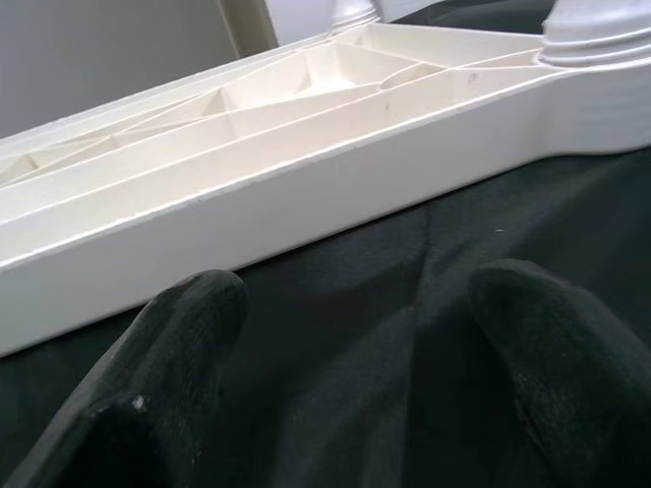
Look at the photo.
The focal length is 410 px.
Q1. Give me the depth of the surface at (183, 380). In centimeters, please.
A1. 6.7 centimeters.

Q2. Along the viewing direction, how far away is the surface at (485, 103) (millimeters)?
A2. 125 millimeters.

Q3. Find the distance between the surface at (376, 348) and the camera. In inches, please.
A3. 4.1 inches.

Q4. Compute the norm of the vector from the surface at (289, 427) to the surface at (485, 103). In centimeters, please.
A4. 10.7 centimeters.

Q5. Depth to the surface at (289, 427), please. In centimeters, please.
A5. 9.2 centimeters.

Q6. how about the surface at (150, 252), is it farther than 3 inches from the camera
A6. Yes.

